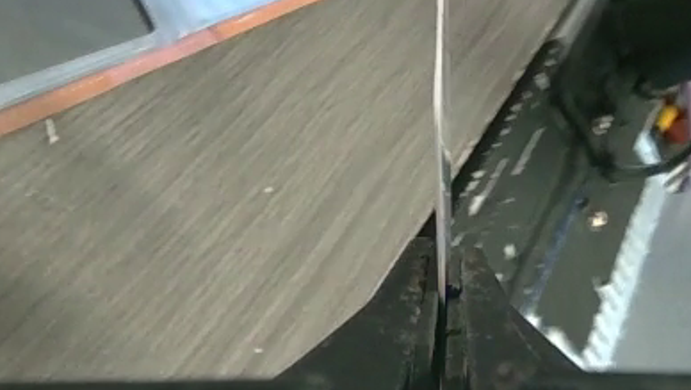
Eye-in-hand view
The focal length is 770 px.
how much behind the surface at (65, 16) is the surface at (266, 86)
Use m. Reply in plain English.
Answer: The depth of the surface at (266, 86) minus the depth of the surface at (65, 16) comes out to 0.060 m.
how much behind the surface at (262, 100) is the surface at (474, 130)
Use m. Reply in plain English.
Answer: The depth of the surface at (474, 130) minus the depth of the surface at (262, 100) comes out to 0.077 m.
how much behind the surface at (79, 337) is the surface at (328, 52)
Use m. Reply in plain English.
Answer: The depth of the surface at (328, 52) minus the depth of the surface at (79, 337) comes out to 0.081 m.
The surface at (57, 189) is how far from the camera (m)? Reply in plain English.
Answer: The camera depth at the surface at (57, 189) is 0.220 m.
